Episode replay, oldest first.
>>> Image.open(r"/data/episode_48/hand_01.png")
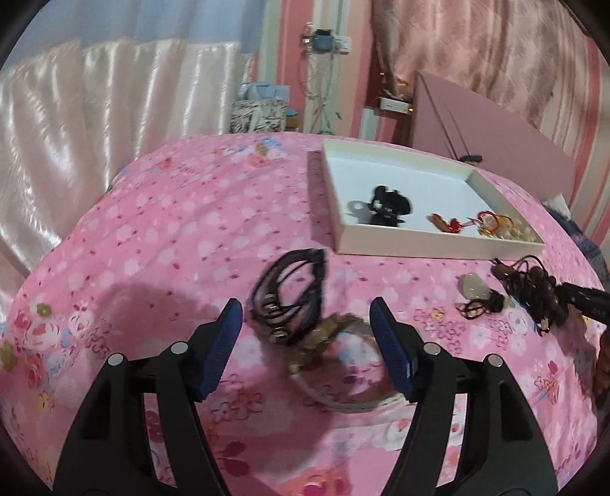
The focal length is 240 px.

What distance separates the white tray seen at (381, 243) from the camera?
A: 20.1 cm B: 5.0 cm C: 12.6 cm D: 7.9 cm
A
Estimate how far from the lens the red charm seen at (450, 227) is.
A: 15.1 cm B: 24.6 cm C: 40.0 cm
B
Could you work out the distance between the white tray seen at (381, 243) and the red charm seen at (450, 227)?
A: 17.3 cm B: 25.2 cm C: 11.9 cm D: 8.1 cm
C
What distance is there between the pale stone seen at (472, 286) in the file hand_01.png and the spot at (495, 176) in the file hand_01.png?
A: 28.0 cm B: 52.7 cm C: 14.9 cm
B
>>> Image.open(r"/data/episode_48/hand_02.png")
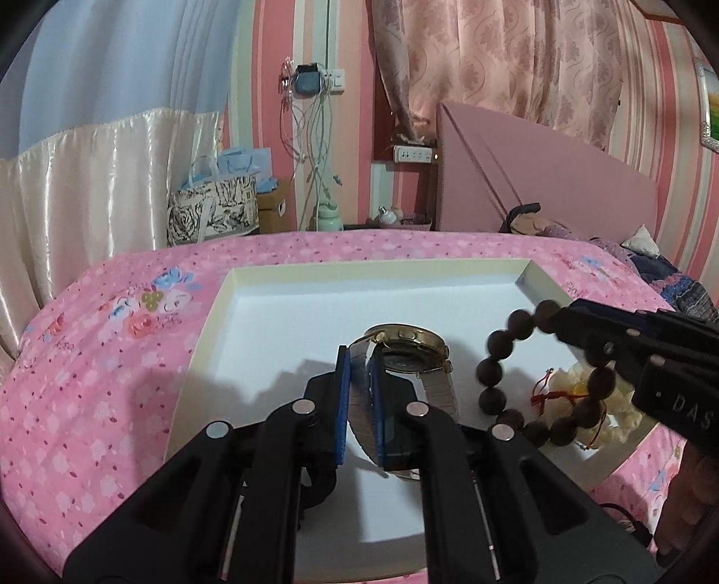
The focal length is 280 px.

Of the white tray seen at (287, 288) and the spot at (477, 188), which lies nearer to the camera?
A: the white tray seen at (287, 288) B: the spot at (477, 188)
A
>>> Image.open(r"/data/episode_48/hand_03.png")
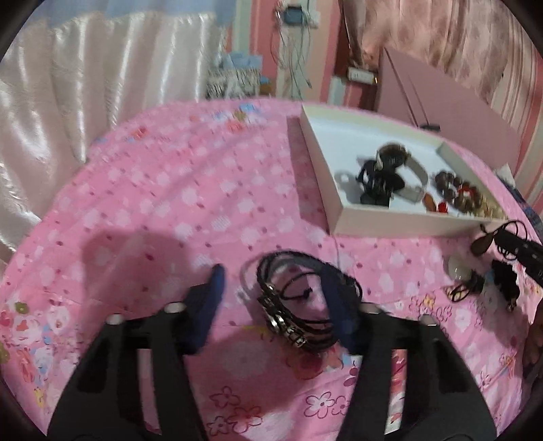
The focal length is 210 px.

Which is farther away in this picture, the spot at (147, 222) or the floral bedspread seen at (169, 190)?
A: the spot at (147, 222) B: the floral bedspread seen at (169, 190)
B
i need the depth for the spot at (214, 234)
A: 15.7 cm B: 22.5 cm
A
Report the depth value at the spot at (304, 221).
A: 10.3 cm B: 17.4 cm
B
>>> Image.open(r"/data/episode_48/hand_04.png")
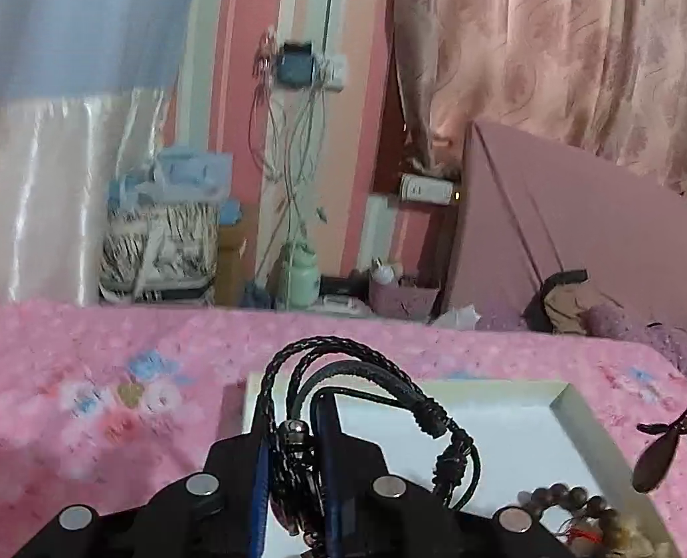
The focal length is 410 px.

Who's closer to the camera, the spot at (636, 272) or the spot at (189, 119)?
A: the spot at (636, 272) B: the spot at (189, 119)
B
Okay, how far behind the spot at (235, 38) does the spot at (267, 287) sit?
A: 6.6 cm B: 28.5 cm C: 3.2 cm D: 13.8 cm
B
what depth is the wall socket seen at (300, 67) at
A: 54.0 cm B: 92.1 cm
B
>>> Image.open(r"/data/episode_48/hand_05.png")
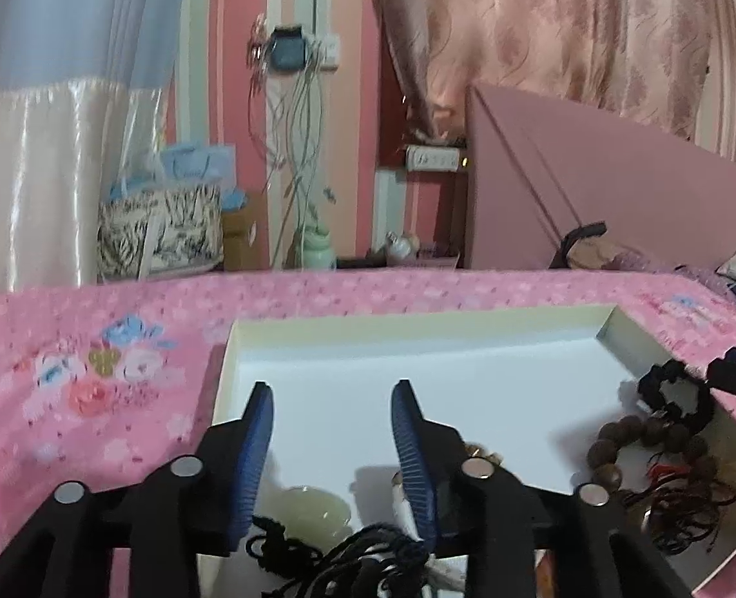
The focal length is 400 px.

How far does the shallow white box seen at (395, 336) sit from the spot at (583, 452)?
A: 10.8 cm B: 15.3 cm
B
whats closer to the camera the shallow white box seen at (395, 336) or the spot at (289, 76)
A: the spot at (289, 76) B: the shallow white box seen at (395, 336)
B
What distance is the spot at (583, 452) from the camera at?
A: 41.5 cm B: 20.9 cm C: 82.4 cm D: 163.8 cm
B
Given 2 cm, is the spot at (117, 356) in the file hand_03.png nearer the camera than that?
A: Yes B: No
B
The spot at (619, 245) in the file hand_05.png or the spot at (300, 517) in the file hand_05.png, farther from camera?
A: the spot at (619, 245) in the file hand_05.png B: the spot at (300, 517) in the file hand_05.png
A
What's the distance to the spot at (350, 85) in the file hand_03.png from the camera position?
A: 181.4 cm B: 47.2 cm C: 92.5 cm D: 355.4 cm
C
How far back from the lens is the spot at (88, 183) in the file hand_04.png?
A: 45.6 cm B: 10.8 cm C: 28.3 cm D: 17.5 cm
A
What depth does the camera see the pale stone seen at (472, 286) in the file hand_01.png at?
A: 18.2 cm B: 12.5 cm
A
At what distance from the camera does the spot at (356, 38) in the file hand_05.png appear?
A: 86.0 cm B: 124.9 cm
A
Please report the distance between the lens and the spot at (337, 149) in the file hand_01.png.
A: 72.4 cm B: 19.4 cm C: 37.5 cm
C
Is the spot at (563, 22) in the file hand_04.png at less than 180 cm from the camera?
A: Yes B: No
A
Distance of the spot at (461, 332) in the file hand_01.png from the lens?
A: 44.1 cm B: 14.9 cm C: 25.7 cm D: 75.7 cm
B
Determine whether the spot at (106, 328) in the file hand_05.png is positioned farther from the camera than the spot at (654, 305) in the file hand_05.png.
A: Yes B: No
B
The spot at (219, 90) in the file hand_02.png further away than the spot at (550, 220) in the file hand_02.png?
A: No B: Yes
A
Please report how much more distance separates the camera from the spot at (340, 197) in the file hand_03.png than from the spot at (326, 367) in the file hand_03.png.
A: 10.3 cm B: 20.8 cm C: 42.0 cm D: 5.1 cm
D
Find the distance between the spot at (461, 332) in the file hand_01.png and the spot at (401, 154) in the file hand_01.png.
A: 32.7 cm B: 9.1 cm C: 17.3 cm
A
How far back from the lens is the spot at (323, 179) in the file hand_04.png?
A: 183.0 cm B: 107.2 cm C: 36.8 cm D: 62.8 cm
B
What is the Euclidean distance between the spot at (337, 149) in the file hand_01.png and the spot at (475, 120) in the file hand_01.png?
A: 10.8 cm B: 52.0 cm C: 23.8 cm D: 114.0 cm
D
